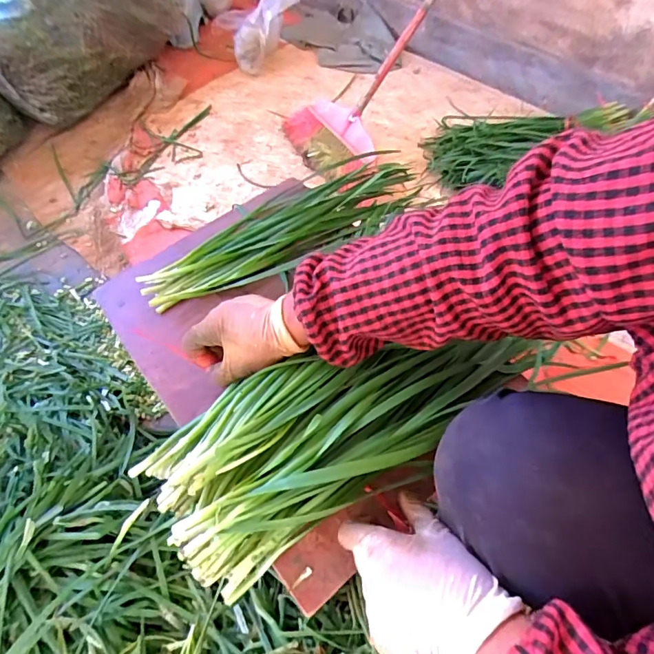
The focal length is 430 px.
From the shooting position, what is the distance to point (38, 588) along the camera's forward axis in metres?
0.523

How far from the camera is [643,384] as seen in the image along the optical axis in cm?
27.7

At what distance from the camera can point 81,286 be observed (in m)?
0.923

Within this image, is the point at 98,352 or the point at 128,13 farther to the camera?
the point at 128,13

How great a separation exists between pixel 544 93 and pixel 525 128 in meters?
0.253

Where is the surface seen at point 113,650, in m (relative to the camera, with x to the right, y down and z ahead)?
(-0.249, 0.377, 0.496)

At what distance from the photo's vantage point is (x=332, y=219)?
1.898 ft

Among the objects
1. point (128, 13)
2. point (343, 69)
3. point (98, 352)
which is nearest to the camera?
point (98, 352)

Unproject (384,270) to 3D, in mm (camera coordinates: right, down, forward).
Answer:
(45, -44, 335)

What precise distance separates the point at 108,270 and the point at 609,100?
4.189 feet

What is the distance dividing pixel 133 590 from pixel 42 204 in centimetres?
94.2

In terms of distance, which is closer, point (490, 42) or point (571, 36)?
point (571, 36)

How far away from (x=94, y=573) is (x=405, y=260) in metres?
0.537

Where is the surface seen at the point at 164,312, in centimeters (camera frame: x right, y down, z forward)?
(-19.5, -1.8, 51.4)

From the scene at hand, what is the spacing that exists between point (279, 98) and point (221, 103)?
0.169 meters

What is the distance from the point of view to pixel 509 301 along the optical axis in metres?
0.305

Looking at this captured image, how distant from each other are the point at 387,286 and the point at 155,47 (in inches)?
53.27

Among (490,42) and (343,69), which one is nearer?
(490,42)

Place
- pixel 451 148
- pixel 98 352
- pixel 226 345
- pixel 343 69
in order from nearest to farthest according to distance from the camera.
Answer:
pixel 226 345, pixel 98 352, pixel 451 148, pixel 343 69

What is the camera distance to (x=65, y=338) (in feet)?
2.732

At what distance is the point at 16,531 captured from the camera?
52.3 centimetres

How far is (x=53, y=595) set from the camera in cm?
52.5

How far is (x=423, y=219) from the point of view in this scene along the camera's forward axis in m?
0.327
